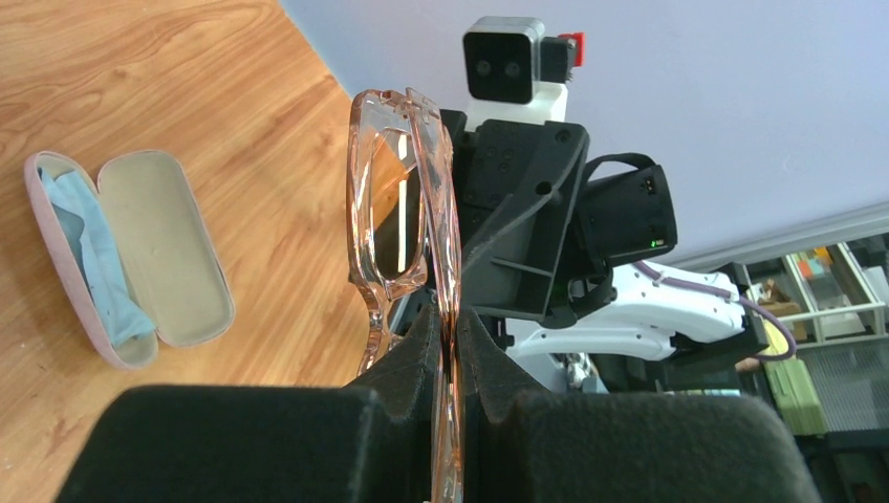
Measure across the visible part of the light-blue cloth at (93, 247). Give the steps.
Physical span: about 12.1 cm
Opposite edges: (60, 175), (134, 337)
Span in the image = sqrt((134 - 60)^2 + (337 - 175)^2) = 178 px
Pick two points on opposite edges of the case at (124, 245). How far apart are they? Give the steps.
Physical span: about 10.5 cm
Opposite edges: (58, 272), (200, 216)
Span in the image = sqrt((200 - 58)^2 + (272 - 216)^2) = 153 px
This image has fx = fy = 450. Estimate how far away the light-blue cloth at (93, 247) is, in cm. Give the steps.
Depth = focal length * physical span / span in the image = 450 * 12.1 / 178 = 30.6 cm
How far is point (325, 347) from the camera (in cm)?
49.2
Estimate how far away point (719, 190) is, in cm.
67.6
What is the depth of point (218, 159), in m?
0.447
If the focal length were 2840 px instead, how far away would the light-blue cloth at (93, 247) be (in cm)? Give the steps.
Depth = focal length * physical span / span in the image = 2840 * 12.1 / 178 = 193.1 cm
